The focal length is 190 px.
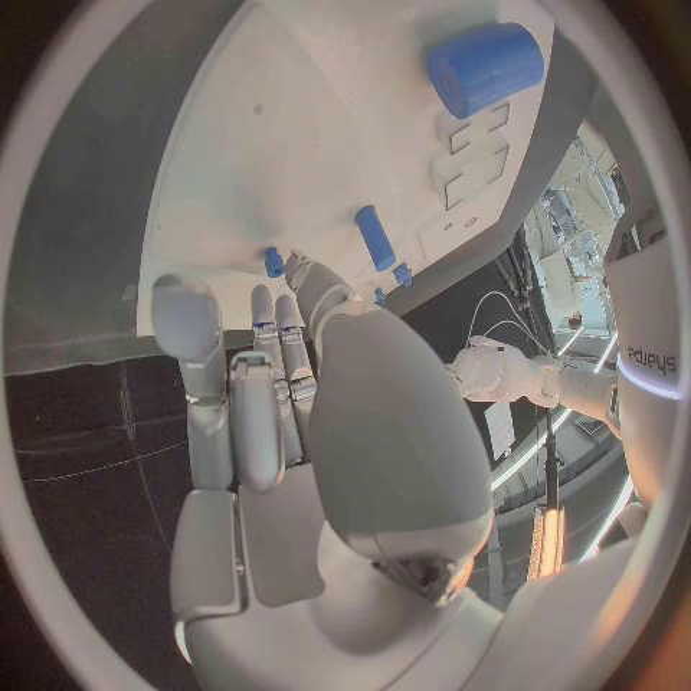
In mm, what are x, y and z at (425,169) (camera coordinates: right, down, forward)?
(69, -112, 122)

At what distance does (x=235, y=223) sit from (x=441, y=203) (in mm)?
196

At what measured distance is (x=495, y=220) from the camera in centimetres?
26.2

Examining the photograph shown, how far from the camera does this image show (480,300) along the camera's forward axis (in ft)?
2.12

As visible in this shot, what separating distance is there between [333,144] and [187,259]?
112 mm

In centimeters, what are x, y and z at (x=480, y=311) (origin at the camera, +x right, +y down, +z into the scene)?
(55.8, -10.4, 64.9)

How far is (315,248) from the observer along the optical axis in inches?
6.63

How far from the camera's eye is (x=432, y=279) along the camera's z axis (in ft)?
1.52

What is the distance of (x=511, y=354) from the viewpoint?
32.3 cm

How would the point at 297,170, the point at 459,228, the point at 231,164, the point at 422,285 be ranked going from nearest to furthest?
the point at 231,164, the point at 297,170, the point at 459,228, the point at 422,285

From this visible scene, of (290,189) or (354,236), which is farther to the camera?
(354,236)

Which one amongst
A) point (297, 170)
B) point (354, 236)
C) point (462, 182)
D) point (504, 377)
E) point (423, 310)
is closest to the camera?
point (297, 170)

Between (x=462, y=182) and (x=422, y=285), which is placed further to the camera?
(x=422, y=285)

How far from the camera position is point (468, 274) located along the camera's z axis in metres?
0.61

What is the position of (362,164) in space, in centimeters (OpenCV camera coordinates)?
(1.5, -9.4, 10.6)

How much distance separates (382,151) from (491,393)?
39.5 centimetres

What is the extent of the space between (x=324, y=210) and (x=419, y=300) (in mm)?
596

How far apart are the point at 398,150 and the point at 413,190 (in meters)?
0.05

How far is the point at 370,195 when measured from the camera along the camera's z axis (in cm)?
13.3

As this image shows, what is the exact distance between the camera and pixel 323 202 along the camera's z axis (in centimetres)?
12.3

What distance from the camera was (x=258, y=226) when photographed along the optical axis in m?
0.12

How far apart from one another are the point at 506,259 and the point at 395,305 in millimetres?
585
